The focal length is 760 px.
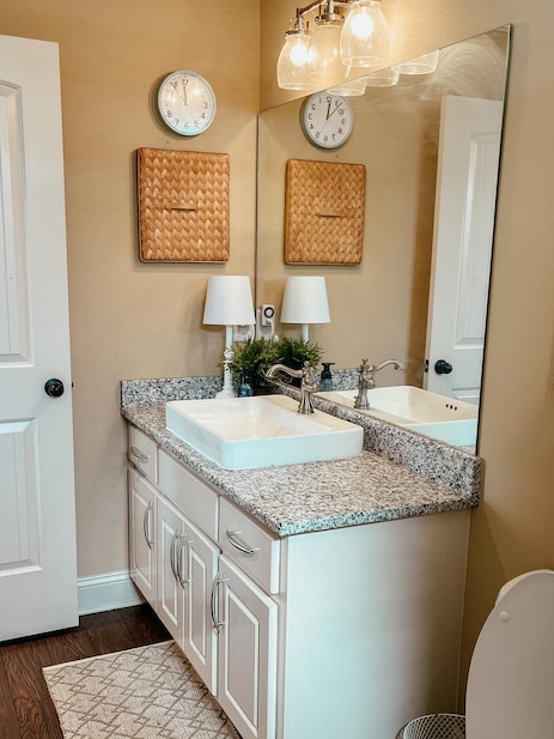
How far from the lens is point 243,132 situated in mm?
3027

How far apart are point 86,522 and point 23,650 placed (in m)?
0.51

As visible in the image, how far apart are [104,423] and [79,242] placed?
2.26 ft

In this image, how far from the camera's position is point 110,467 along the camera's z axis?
2976 mm

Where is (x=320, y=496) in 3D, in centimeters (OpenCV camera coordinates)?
(11, 32, 190)

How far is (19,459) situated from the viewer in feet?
8.87

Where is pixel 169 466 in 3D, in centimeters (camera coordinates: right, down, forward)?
(-35, 32, 249)

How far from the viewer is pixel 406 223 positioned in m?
2.18

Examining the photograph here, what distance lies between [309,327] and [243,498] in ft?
3.37

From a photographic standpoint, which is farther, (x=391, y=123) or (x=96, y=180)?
(x=96, y=180)

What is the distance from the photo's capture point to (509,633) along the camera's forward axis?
1554mm

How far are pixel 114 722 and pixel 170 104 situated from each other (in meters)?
2.14

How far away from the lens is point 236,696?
80.5 inches

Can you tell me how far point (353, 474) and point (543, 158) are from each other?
94 cm

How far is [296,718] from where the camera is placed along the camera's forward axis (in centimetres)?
181

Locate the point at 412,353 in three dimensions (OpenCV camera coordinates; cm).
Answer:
(39, -4, 216)

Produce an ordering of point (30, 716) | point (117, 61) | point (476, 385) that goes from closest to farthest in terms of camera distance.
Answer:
point (476, 385) < point (30, 716) < point (117, 61)

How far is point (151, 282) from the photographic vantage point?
9.59ft

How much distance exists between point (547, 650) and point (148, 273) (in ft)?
6.56

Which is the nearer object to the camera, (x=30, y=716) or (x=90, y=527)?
(x=30, y=716)

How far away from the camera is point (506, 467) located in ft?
5.95

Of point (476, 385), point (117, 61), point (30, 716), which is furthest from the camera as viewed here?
point (117, 61)

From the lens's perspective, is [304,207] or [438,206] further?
[304,207]
